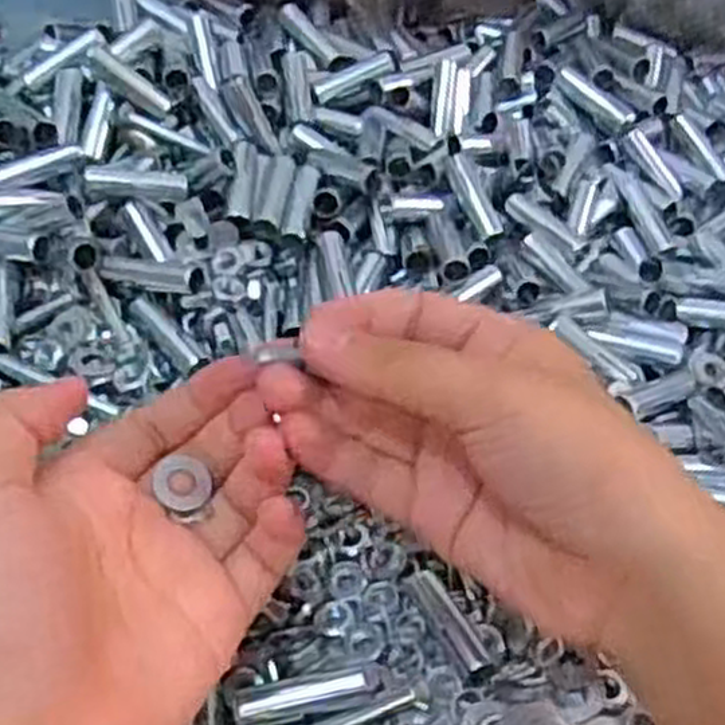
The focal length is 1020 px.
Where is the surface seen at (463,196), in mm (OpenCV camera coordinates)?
(42, -69, 419)

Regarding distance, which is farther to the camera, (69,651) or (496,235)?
(496,235)

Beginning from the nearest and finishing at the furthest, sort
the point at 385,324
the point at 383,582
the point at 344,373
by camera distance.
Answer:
the point at 344,373 < the point at 385,324 < the point at 383,582

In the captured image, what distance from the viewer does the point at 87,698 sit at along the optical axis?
0.232 m

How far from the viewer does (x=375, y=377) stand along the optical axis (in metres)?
0.270

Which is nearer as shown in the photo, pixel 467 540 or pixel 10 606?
pixel 10 606

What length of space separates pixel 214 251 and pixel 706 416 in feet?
0.664

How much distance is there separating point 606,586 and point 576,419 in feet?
0.141

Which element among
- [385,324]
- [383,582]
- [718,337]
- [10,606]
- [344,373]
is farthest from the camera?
[718,337]

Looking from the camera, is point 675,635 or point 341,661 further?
point 341,661

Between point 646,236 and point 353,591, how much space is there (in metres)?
0.199

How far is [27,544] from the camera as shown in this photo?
0.781 feet

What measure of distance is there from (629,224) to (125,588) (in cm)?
26.8

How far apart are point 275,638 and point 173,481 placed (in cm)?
6.4

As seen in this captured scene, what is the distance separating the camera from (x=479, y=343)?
0.296 m

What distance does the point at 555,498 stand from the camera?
255 millimetres

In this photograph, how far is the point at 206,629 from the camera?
0.271 m

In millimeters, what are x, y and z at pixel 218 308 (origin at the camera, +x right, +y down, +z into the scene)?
(-55, -21, 398)

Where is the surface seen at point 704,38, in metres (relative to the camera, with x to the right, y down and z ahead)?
(0.187, -0.177, 0.544)

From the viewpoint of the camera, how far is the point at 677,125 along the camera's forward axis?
1.573 ft

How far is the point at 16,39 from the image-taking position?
59.2 cm

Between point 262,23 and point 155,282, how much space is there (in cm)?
16.5

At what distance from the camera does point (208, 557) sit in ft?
0.935
